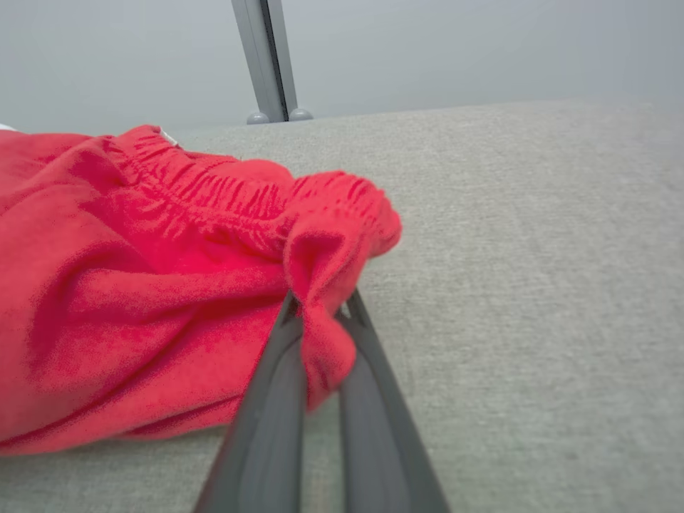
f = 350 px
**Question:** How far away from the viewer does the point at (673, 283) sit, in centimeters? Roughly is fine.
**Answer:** Maybe 14 cm.

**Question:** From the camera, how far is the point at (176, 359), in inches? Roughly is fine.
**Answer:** That's 4 in.

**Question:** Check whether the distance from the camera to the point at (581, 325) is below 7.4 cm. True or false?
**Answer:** False

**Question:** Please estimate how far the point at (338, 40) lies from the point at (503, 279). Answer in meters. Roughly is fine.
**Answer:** Approximately 0.45 m.

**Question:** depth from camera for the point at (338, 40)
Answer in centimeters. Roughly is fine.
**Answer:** About 47 cm from the camera.

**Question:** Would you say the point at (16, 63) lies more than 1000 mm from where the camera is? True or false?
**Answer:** False

